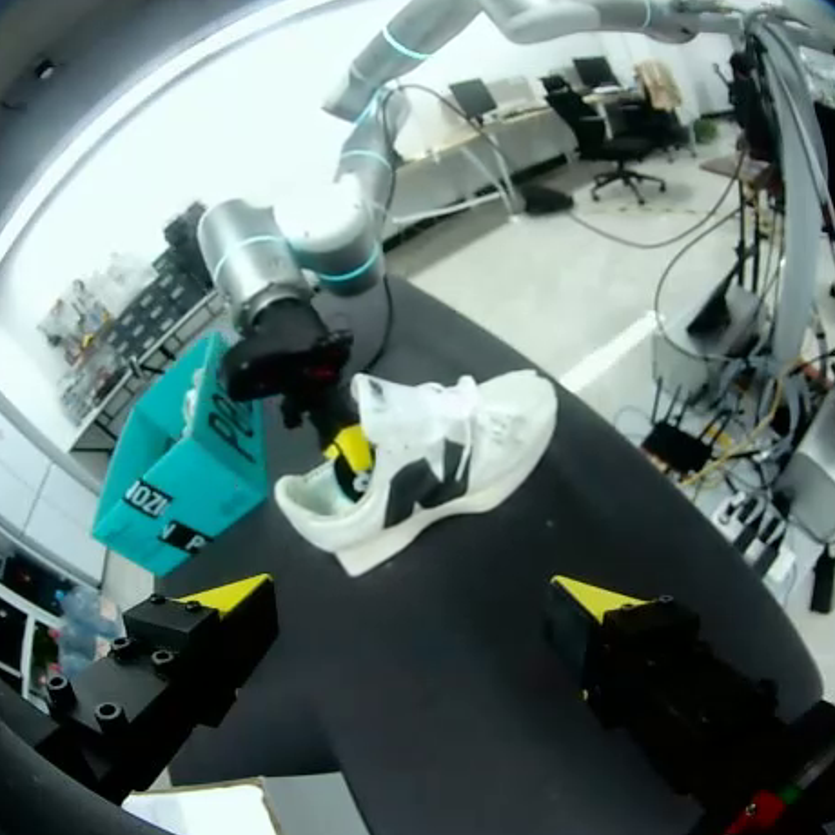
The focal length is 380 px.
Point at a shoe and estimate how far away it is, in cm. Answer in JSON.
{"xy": [458, 445], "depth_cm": 34.1}
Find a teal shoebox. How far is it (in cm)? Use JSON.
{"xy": [184, 480], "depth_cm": 45.0}
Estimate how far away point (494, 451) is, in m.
0.341
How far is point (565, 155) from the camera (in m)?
3.037
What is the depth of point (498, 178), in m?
2.855
